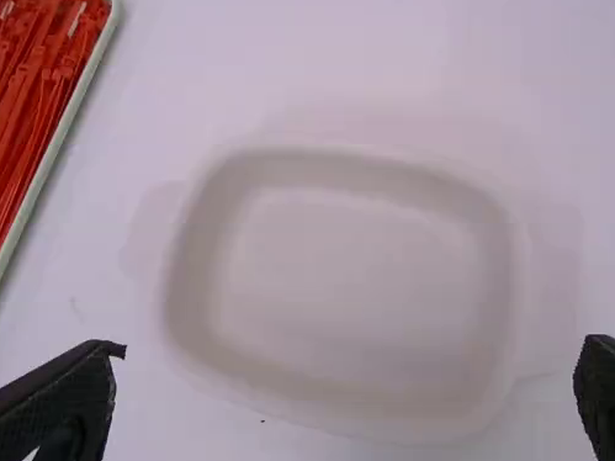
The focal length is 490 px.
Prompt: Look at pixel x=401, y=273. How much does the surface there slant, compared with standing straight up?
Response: approx. 89 degrees

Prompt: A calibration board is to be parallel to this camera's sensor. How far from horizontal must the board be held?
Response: approx. 20 degrees

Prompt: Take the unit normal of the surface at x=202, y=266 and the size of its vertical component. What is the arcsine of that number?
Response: approx. 20 degrees

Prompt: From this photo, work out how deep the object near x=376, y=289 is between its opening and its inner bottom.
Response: approx. 0.039 m

